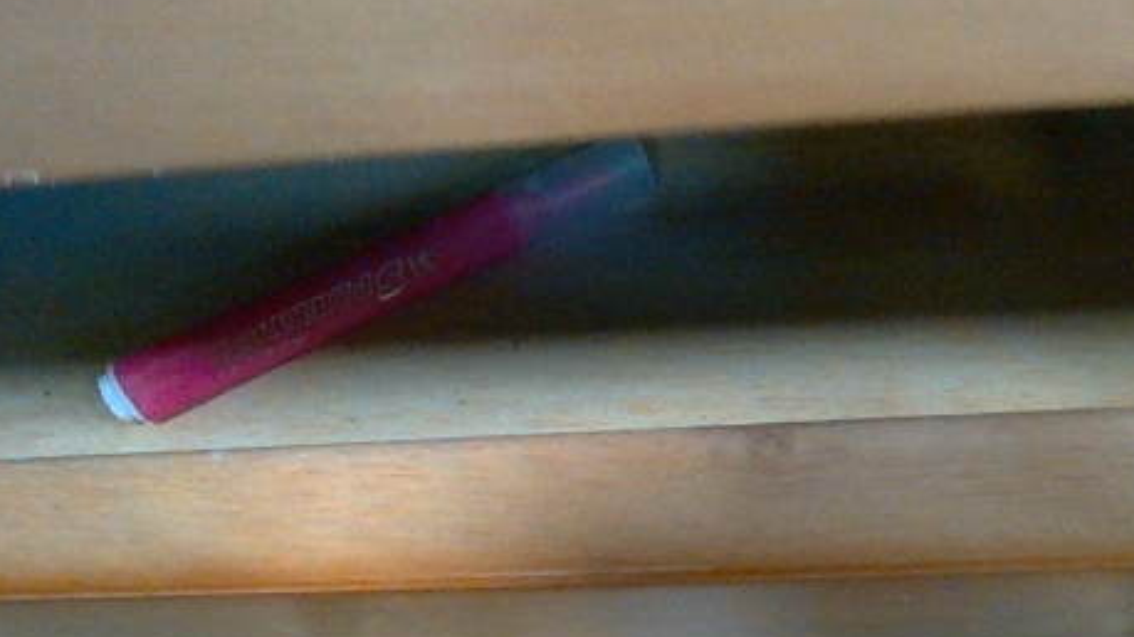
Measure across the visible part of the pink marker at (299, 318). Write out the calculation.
Actual size ≈ 12.7 cm
Edge pixels: (106, 406), (648, 160)
Size in the image = √((648 - 106)² + (406 - 160)²) = 595 px
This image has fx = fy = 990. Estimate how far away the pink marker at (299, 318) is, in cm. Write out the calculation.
Distance = focal length · actual size / size in the image = 990 · 12.7 / 595 = 21.1 cm
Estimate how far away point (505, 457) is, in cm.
8.5
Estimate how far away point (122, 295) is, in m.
0.226
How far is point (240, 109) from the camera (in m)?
0.085
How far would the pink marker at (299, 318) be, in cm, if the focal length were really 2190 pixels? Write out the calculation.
Distance = focal length · actual size / size in the image = 2190 · 12.7 / 595 = 46.7 cm
